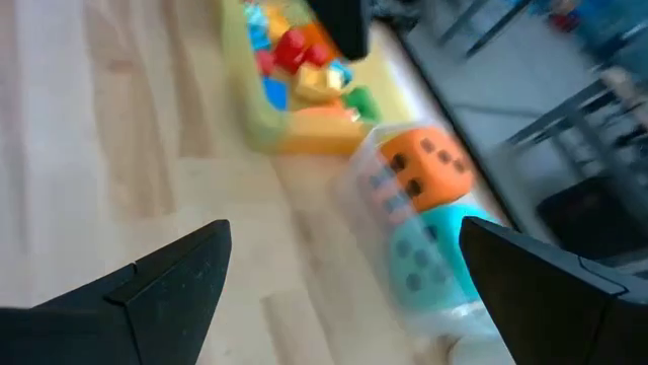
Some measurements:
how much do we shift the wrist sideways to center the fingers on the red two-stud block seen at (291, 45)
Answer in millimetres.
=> left 48 millimetres
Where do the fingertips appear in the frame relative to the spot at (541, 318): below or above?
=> above
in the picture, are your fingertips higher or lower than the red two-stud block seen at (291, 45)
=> lower
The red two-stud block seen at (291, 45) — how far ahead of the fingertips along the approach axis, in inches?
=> 12.4 inches
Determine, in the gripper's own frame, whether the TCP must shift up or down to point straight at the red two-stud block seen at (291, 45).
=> up
